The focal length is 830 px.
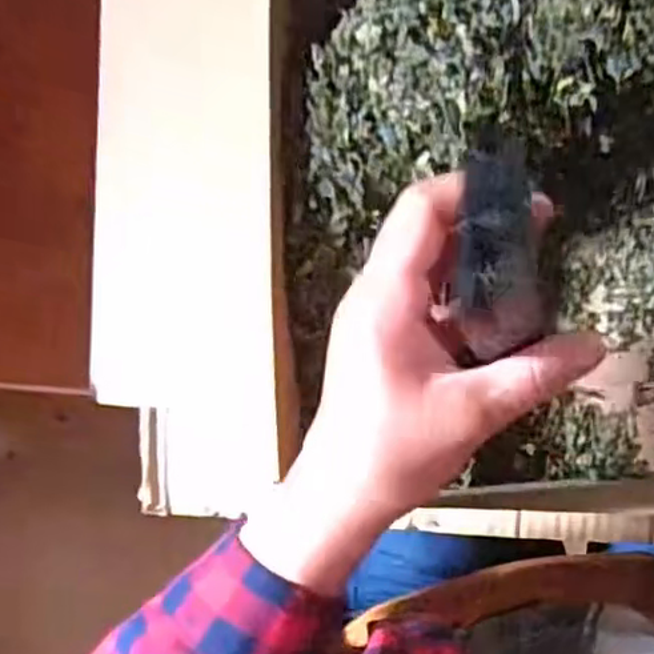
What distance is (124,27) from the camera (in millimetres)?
511

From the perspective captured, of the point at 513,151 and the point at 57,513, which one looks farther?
the point at 57,513

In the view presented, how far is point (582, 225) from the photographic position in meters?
0.43

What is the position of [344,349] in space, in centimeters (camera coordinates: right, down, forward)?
(0.8, 1.0, 32.3)

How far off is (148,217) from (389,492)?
0.869 feet

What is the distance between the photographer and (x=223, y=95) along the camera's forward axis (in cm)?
54.2

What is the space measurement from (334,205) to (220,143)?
16.5cm

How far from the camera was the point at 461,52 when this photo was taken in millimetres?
379

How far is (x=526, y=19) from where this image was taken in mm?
380

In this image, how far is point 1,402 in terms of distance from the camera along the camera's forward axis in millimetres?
1327

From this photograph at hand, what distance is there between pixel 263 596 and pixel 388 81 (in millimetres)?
228

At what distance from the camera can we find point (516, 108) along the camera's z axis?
1.252ft

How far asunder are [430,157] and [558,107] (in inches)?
2.40

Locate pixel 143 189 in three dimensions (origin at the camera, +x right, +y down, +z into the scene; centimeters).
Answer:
(-9.5, -7.0, 51.3)

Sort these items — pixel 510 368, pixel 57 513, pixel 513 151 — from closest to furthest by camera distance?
pixel 510 368 → pixel 513 151 → pixel 57 513

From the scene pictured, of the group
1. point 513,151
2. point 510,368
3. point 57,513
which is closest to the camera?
point 510,368

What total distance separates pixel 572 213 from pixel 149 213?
235 mm

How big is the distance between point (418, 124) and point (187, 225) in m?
0.18

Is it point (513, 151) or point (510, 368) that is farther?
point (513, 151)

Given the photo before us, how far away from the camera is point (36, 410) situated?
4.448 feet

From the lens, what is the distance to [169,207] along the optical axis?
0.52 metres

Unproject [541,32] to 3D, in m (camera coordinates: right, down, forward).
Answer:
(0.095, -0.124, 0.378)
